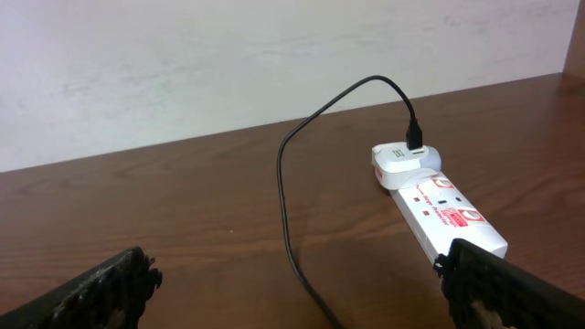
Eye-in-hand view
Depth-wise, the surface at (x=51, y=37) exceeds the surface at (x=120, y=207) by 7 cm.
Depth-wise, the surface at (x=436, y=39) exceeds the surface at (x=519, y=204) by 23 cm.
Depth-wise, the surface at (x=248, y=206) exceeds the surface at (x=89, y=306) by 32 cm.
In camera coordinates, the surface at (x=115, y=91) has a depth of 57 cm.
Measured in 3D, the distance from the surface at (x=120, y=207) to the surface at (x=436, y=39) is 62 cm.
